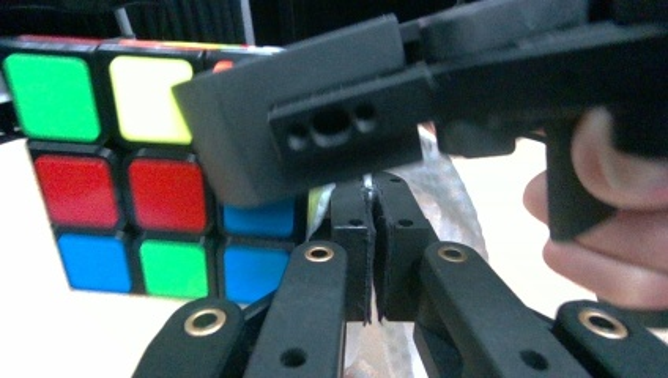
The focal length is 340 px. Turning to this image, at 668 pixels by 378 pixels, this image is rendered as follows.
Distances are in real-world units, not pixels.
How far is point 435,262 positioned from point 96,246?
0.069 meters

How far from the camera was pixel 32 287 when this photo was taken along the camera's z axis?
211mm

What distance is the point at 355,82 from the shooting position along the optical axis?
4.7cm

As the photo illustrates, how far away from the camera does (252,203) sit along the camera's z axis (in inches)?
2.13

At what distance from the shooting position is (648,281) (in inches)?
3.19

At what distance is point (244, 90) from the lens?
0.047 meters

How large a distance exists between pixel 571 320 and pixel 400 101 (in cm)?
5.3

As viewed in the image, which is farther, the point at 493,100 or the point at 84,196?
the point at 84,196

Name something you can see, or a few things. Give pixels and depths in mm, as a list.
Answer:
- cube [101,181]: 61 mm

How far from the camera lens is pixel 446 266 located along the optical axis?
74 mm

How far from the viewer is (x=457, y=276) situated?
0.233 ft

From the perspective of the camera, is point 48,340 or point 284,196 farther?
point 48,340

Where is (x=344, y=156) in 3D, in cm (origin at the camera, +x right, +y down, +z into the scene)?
(0.1, -0.5, 5.0)

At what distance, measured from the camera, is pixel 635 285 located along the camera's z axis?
0.082 meters

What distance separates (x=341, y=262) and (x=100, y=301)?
198 mm

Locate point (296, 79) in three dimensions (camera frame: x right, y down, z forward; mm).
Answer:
(-5, -15, 46)

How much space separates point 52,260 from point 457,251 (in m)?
0.267

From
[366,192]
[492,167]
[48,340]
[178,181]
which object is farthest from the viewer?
[492,167]
